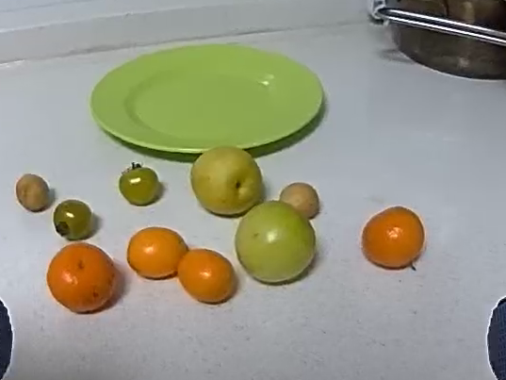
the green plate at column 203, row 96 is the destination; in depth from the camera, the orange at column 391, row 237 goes farther
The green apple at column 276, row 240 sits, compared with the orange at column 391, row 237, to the left in the photo.
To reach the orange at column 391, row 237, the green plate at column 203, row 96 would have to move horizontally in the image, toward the right.
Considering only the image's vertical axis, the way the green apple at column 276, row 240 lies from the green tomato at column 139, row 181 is down.
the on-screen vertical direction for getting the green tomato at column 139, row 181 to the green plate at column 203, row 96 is up
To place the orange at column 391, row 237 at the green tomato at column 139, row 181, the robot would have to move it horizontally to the left in the image.
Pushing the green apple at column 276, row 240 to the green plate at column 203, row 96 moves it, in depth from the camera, farther
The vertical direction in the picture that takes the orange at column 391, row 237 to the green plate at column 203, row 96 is up.
